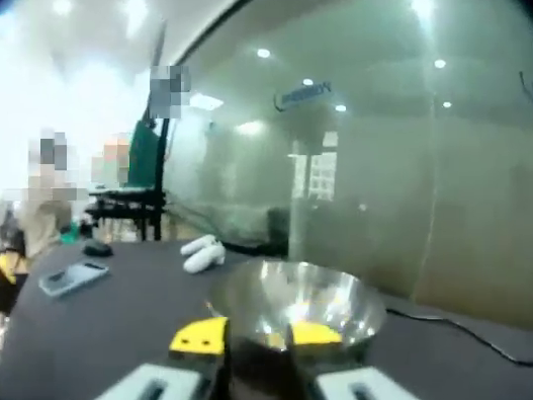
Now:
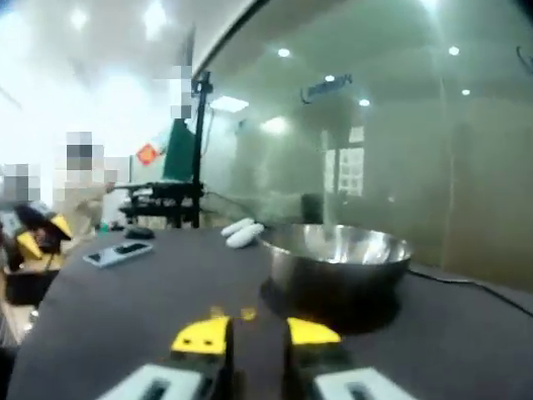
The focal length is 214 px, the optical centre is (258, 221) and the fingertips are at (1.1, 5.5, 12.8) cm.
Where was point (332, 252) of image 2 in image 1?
[293, 298]
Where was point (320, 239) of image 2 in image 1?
[279, 282]
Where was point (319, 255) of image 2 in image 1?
[277, 303]
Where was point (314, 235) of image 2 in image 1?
[275, 276]
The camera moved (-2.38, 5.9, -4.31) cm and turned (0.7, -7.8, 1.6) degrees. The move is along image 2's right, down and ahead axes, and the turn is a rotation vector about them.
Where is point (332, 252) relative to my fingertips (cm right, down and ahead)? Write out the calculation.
Match in image 1: (293, 298)
Lens distortion: small
Without the rotation = (293, 298) rotated by (-0.7, 7.8, -1.6) degrees = (326, 302)
Shift in y = 302 - 252 = 50 px
Pixels from centre = 302 - 221 = 81 px
Depth = (focal length * move down - pixels from centre * move ahead) / shift = (214 * 5.9 - 81 * (-4.31)) / 50 = (1262.6 - (-349.11)) / 50 = 1611.71 / 50 = 32.2 cm
Right of the camera ~ 11.7 cm
Down from the camera ~ 4.9 cm
From the fingertips = (right, down, depth) - fingertips = (11.7, 4.9, 32.2) - (1.1, 5.5, 12.8) = (10.6, -0.6, 19.4) cm
Would the fingertips close on that exact spot? no
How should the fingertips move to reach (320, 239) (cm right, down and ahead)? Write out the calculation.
Match in image 1: (279, 282)
Lens distortion: small
Without the rotation = (279, 282) rotated by (-0.7, 7.8, -1.6) degrees = (311, 285)
Shift in y = 285 - 239 = 46 px
Pixels from centre = 285 - 221 = 64 px
Depth = (focal length * move down - pixels from centre * move ahead) / shift = (214 * 5.9 - 64 * (-4.31)) / 46 = (1262.6 - (-275.84)) / 46 = 1538.44 / 46 = 33.4 cm
Right of the camera ~ 10.0 cm
Down from the camera ~ 2.9 cm
From the fingertips = (right, down, depth) - fingertips = (10.0, 2.9, 33.4) - (1.1, 5.5, 12.8) = (8.9, -2.6, 20.6) cm
Would the fingertips close on that exact spot? no
